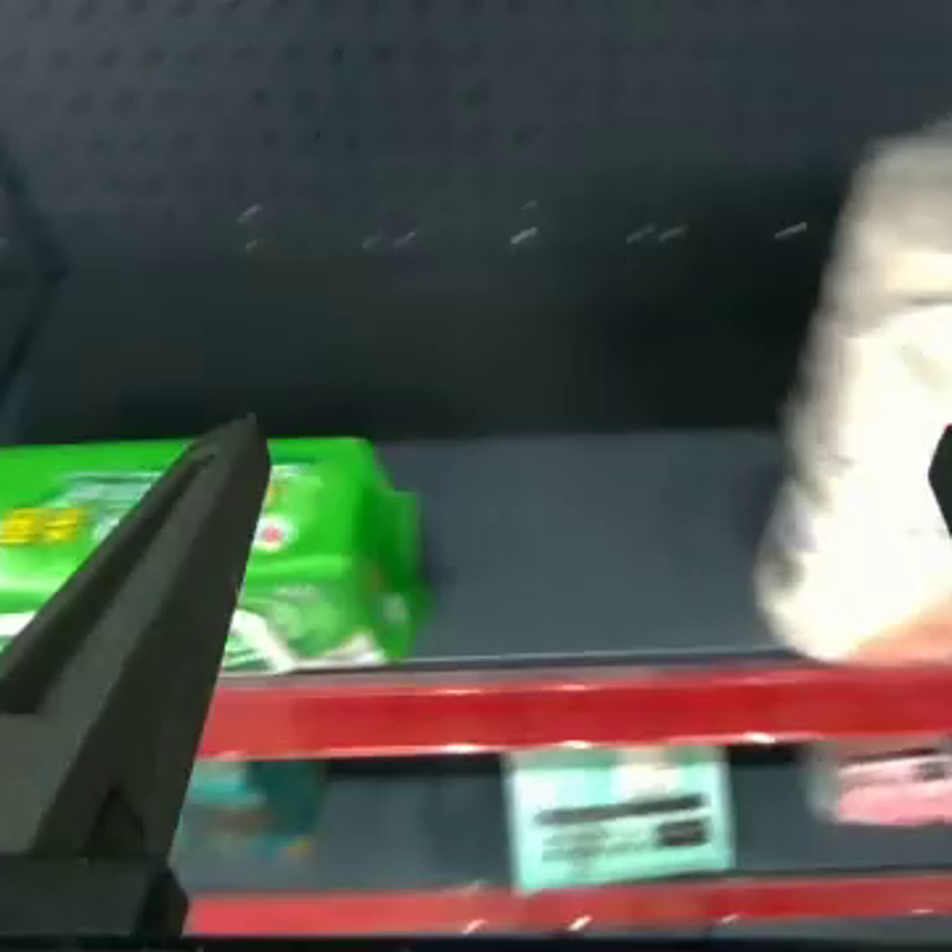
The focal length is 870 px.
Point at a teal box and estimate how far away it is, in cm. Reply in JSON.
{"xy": [622, 807], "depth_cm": 68.9}
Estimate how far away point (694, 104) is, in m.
0.50
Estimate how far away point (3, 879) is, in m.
0.06
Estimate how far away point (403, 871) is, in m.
0.70
